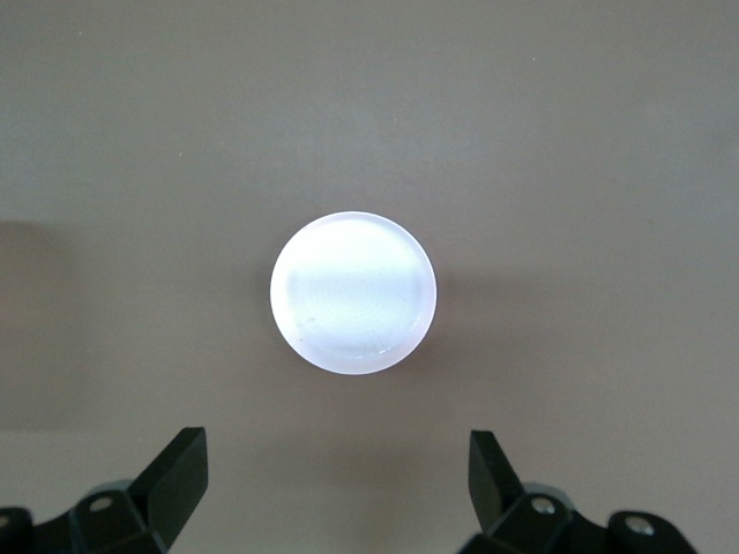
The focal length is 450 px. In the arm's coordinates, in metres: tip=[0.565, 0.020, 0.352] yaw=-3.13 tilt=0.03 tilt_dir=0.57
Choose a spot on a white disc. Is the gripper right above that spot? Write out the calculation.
White disc: pixel (352, 291)
Spot straight below the gripper: (367, 291)
Gap right in the picture ~ -0.016 m
Gap up in the picture ~ 0.000 m
Picture right, in the arm's axes = (cos(yaw), sin(yaw)) = (cos(-3.13), sin(-3.13)) = (-1.000, -0.012)
Picture up, in the arm's axes = (-sin(yaw), cos(yaw)) = (0.012, -1.000)
Move = gap right * picture right + gap up * picture up = -0.016 * (-1.000, -0.012) + 0.000 * (0.012, -1.000) = (0.016, 0.000) m
Goal = tip + move = (0.565, 0.020) + (0.016, 0.000) = (0.581, 0.020) m
Length of the move = sqrt(0.016**2 + 0.000**2) = 0.016 m
Lined up (within 0.02 m)? 0.016 < 0.02, so yes
